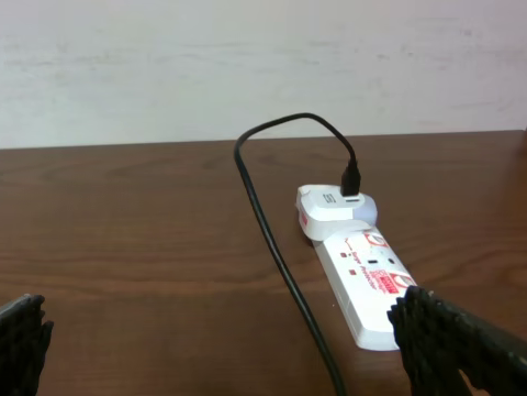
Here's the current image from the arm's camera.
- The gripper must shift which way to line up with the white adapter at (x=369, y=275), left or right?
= right
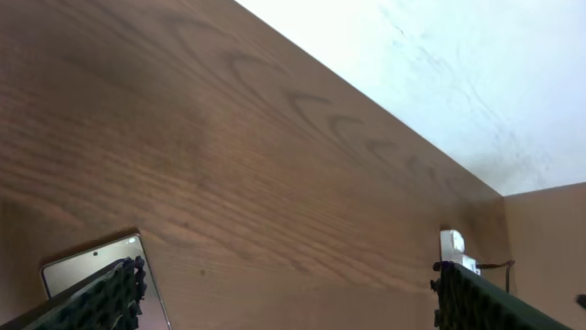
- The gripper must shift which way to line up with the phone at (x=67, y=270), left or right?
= left
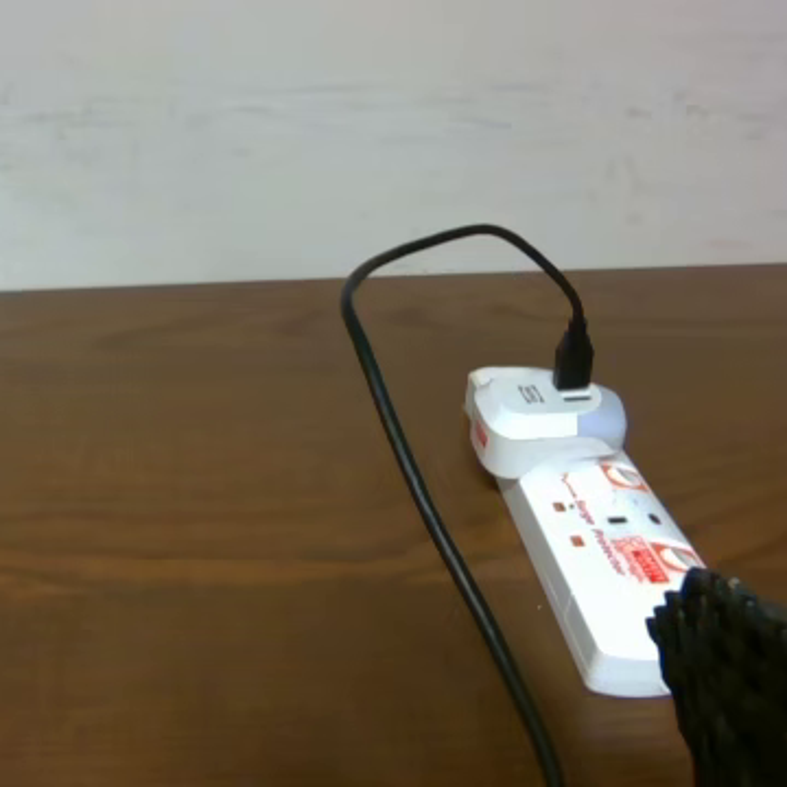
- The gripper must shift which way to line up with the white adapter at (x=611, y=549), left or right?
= right
